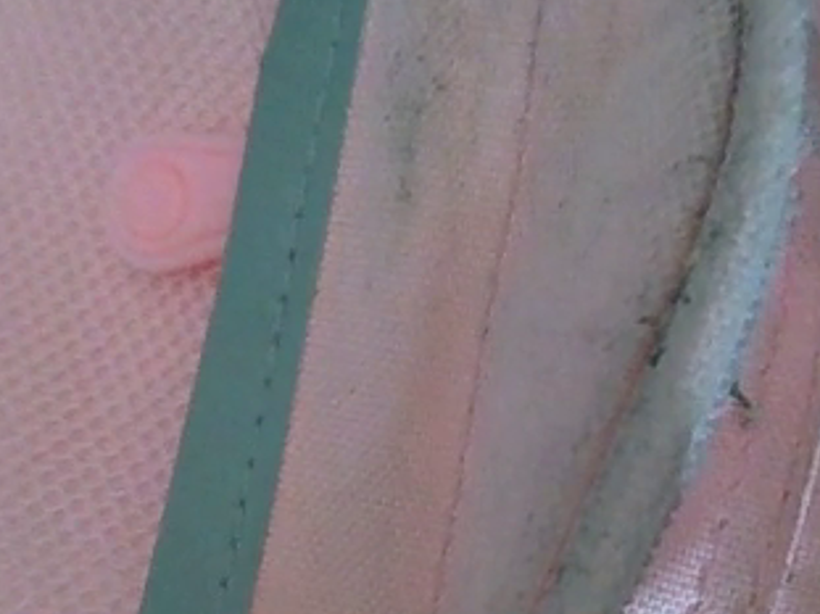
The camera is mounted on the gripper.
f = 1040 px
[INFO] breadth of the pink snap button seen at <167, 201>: 0.5 in
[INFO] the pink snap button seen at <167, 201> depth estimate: 4.2 in
